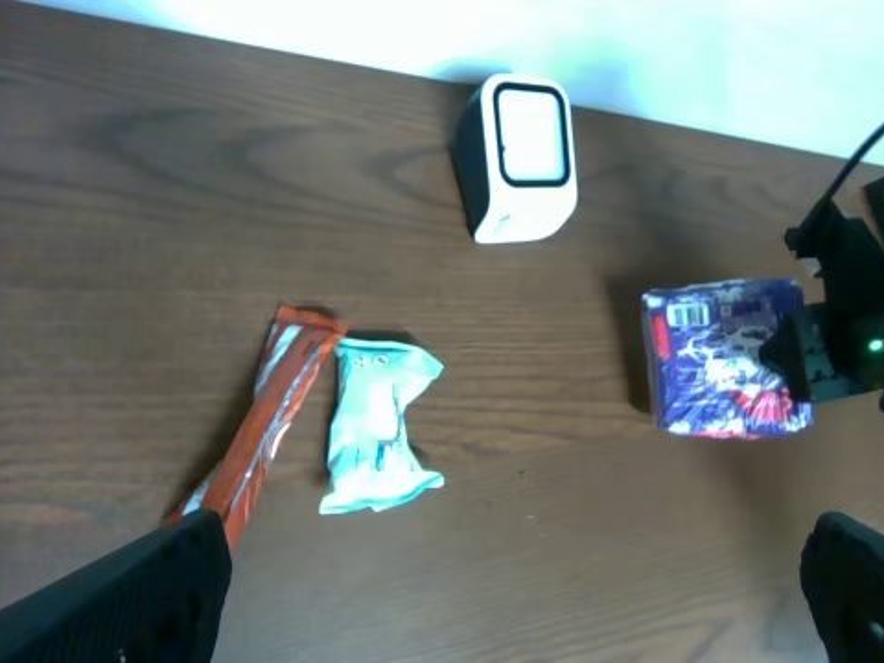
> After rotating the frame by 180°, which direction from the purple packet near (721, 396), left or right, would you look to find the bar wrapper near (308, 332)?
right
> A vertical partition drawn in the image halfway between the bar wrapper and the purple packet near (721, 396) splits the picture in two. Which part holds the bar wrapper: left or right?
left
